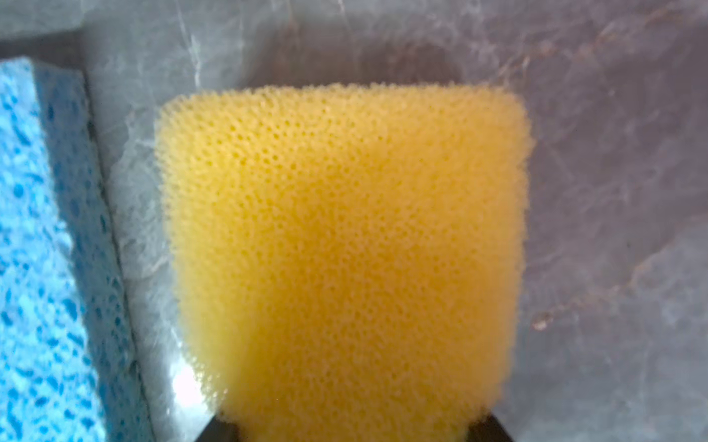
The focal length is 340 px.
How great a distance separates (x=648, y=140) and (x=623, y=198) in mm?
15

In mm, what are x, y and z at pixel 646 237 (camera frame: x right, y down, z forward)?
(78, 4, 92)

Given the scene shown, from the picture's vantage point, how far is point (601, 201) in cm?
9.1

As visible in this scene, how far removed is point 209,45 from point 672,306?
0.140m

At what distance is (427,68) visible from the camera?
0.084 m

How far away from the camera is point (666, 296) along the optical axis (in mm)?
96

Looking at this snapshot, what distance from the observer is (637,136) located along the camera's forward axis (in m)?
0.087

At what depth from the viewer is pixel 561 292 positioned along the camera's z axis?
3.77 inches

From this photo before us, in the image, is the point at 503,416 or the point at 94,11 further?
the point at 503,416

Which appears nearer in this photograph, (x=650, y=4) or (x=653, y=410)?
(x=650, y=4)

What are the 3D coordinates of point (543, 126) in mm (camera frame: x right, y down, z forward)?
(49, -23, 87)

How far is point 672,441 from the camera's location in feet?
0.341

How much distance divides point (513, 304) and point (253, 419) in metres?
0.071

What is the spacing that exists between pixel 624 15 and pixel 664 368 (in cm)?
9.0

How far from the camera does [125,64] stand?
0.277ft

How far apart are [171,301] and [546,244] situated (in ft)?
0.342

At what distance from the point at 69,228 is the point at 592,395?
0.145m

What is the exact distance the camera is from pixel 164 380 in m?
0.101

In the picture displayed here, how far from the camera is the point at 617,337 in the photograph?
3.86 inches

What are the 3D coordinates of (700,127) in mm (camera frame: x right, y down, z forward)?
(88, -23, 87)

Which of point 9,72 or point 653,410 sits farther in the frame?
point 653,410
